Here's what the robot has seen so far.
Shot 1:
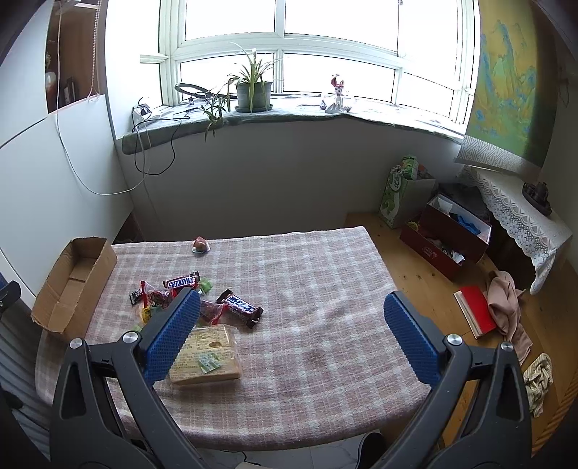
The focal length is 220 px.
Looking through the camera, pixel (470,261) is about 648 millimetres away.
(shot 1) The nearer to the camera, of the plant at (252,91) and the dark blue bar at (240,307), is the dark blue bar.
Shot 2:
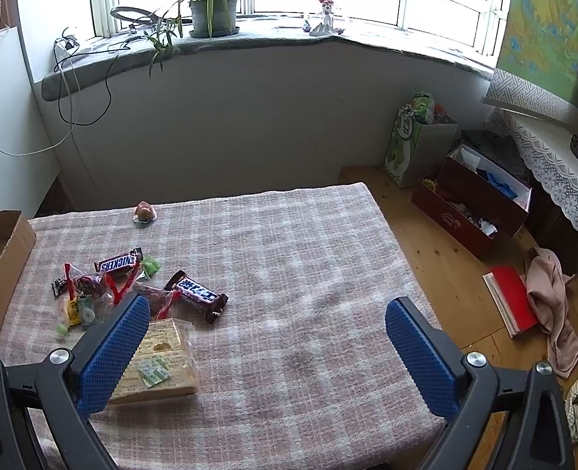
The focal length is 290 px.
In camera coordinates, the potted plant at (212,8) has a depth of 541 millimetres.
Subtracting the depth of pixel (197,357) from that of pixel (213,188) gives 603 millimetres.
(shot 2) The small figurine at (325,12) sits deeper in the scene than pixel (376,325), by 372 millimetres.
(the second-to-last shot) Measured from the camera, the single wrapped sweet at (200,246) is 455 millimetres away.
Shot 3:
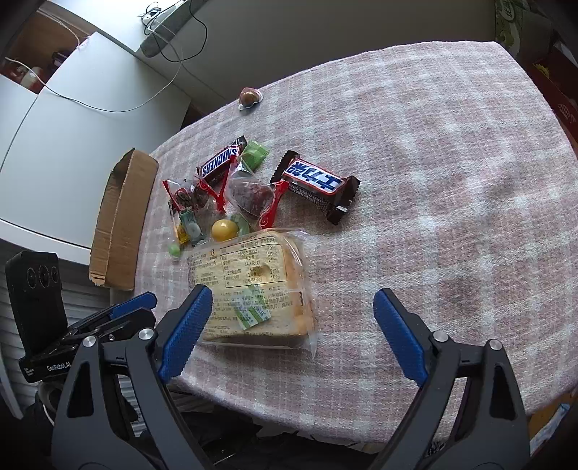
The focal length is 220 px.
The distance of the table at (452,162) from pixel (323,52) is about 597 millimetres.
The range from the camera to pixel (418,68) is 167 millimetres.
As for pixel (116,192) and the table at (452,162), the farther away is pixel (116,192).
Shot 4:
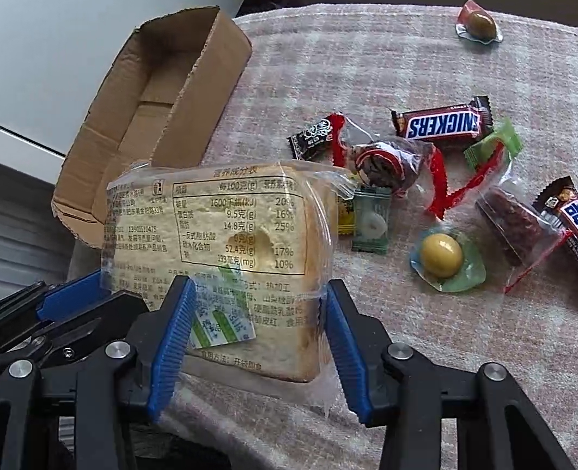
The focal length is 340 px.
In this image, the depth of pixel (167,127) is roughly 253 millimetres.
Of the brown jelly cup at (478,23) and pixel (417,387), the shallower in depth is pixel (417,387).
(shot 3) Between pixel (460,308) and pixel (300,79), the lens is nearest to pixel (460,308).
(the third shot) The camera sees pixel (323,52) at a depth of 505 millimetres.
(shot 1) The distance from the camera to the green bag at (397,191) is 838 millimetres.
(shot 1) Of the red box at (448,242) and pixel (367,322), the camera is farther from the red box at (448,242).
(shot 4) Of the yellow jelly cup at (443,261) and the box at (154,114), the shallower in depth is the yellow jelly cup.
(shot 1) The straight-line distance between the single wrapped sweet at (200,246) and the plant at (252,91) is 552 millimetres.
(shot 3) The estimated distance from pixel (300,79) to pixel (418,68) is 151 millimetres.
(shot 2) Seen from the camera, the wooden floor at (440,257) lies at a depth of 725 millimetres.
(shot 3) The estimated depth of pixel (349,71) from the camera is 210 millimetres.
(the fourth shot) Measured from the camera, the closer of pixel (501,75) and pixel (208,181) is pixel (208,181).
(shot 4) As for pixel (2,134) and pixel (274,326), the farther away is pixel (2,134).
